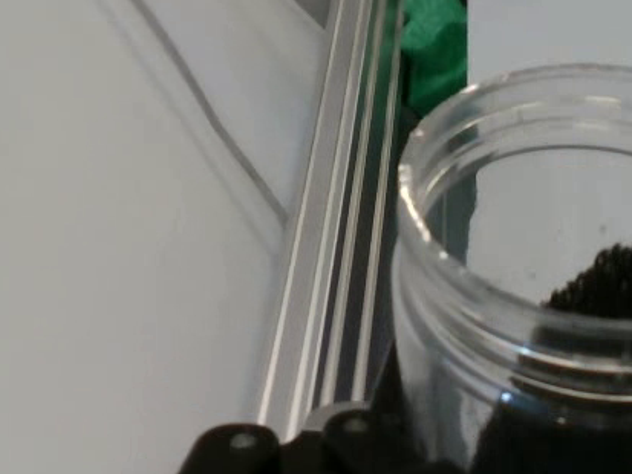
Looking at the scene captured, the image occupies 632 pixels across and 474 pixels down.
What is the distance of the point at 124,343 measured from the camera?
2.047 ft

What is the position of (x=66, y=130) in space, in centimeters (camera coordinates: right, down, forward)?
(-17.3, -7.5, 66.1)

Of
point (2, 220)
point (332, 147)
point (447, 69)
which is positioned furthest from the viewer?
point (447, 69)

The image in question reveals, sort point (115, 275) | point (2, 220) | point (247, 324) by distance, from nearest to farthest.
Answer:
point (2, 220) < point (115, 275) < point (247, 324)

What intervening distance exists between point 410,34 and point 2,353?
507mm

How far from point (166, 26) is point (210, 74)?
5.3 centimetres

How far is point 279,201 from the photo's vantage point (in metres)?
0.787

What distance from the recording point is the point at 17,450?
0.540 metres

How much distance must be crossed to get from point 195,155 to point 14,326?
0.229 metres

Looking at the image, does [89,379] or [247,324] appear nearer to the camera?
[89,379]

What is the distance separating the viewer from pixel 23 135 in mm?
631

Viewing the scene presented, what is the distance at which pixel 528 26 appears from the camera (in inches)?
25.72

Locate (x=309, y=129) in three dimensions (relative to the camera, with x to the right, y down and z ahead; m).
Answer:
(-0.006, -0.099, 0.843)

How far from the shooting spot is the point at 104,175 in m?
0.670

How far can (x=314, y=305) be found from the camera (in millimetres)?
662

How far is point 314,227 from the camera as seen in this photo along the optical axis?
2.373ft

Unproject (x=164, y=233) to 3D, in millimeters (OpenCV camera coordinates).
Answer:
(-111, -3, 689)

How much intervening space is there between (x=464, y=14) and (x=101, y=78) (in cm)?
34.0

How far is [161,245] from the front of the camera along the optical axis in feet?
2.242

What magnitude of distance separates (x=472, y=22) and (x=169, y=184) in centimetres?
26.5

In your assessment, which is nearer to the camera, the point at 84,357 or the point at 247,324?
the point at 84,357

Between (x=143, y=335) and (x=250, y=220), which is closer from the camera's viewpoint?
(x=143, y=335)

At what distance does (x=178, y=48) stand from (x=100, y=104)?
0.117 meters
